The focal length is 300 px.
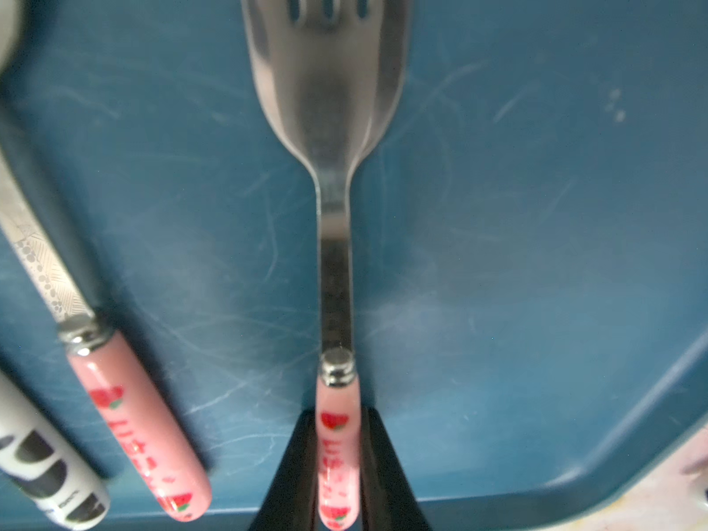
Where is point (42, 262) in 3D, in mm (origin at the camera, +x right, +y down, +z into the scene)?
(-60, -1, 54)

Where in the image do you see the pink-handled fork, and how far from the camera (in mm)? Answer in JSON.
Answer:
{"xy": [335, 275], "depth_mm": 61}

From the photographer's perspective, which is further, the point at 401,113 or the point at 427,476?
the point at 427,476

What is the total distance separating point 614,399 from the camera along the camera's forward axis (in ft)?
0.33

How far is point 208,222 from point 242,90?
0.02m

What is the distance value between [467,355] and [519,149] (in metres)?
0.05

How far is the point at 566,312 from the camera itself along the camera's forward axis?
7.7 cm

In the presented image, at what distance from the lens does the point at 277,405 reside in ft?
0.28

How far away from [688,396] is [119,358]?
163 millimetres

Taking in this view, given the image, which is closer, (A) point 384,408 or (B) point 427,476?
(A) point 384,408

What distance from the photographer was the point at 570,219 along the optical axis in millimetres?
63

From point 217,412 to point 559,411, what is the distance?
0.11 meters

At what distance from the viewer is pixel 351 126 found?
0.160ft

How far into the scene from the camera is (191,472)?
0.298 ft

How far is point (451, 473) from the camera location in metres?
0.12

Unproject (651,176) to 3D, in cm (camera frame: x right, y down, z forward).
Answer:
(5.6, -1.6, 5.9)

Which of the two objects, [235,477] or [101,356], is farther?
[235,477]

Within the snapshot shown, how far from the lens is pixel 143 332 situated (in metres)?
0.07
